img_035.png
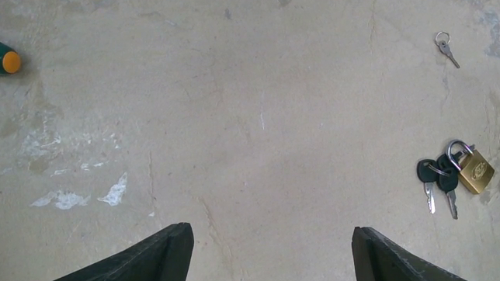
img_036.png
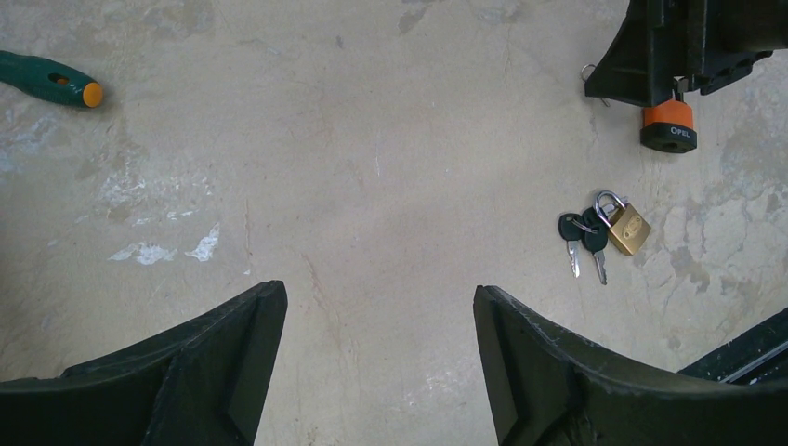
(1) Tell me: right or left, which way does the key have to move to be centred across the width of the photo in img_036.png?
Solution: left
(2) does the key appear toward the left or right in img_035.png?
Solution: right
